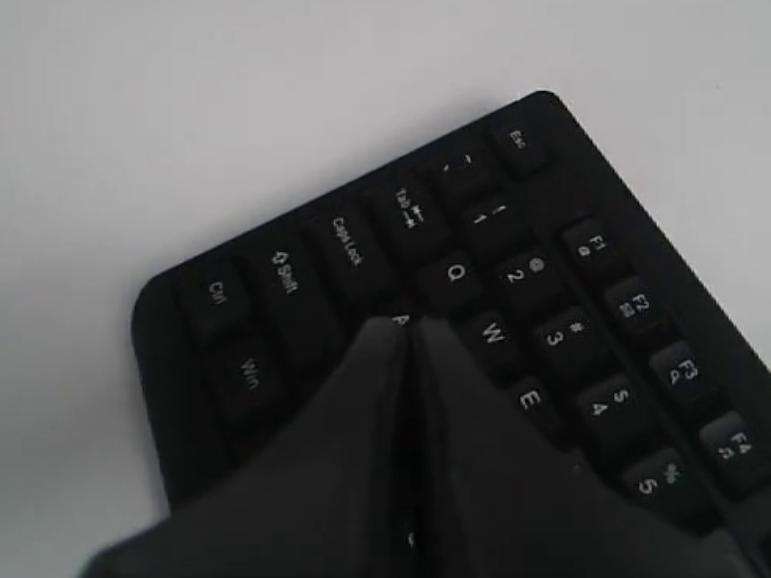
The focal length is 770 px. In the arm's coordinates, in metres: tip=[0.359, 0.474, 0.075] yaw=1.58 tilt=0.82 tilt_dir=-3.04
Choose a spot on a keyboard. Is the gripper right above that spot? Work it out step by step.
Keyboard: at (602, 326)
Where the gripper would land: (427, 481)
Error right in the image ≈ 0.044 m
Error up in the image ≈ 0.036 m
Image right, in the arm's axes = (cos(yaw), sin(yaw)) = (cos(1.58), sin(1.58)) = (-0.009, 1.000)
Image up, in the arm's axes = (-sin(yaw), cos(yaw)) = (-1.000, -0.009)
Move = error right × image right + error up × image up = 0.044 × (-0.009, 1.000) + 0.036 × (-1.000, -0.009) = (-0.036, 0.044) m
Goal = tip + move = (0.359, 0.474) + (-0.036, 0.044) = (0.323, 0.518) m
Length of the move = √((-0.036)² + 0.044²) = 0.057 m
Lined up (within 0.02 m)? 0.057 ≥ 0.02, so no
